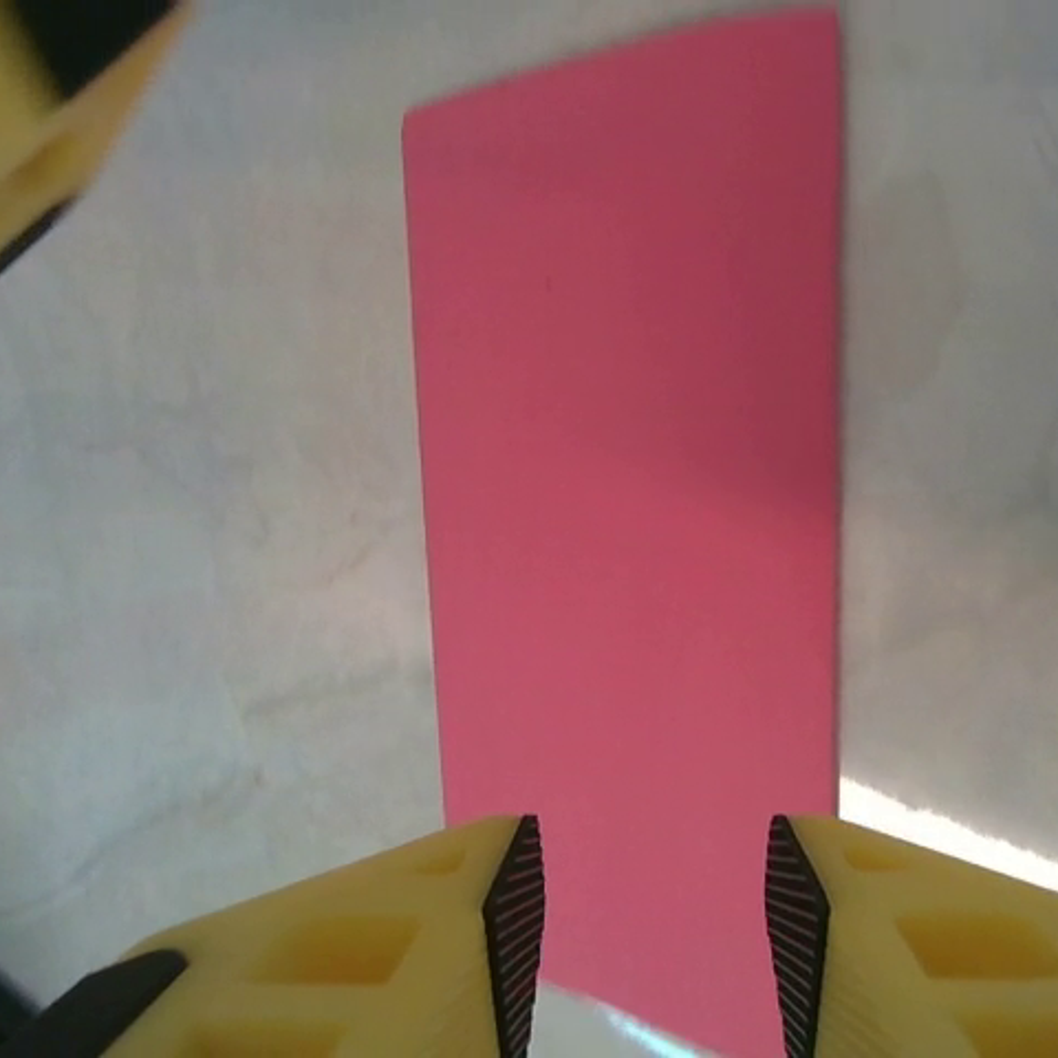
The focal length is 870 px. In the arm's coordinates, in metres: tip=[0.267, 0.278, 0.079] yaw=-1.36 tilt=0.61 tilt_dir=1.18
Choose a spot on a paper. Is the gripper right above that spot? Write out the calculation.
Paper: at (631, 441)
Where the gripper would land: (846, 689)
Error right in the image ≈ -0.042 m
Error up in the image ≈ 0.043 m
Image right, in the arm's axes = (cos(yaw), sin(yaw)) = (cos(-1.36), sin(-1.36)) = (0.209, -0.978)
Image up, in the arm's axes = (-sin(yaw), cos(yaw)) = (0.978, 0.209)
Move = error right × image right + error up × image up = -0.042 × (0.209, -0.978) + 0.043 × (0.978, 0.209) = (0.033, 0.050) m
Goal = tip + move = (0.267, 0.278) + (0.033, 0.050) = (0.300, 0.328) m
Distance to move = √(0.033² + 0.050²) = 0.060 m
Lined up (within 0.02 m)? 0.060 ≥ 0.02, so no
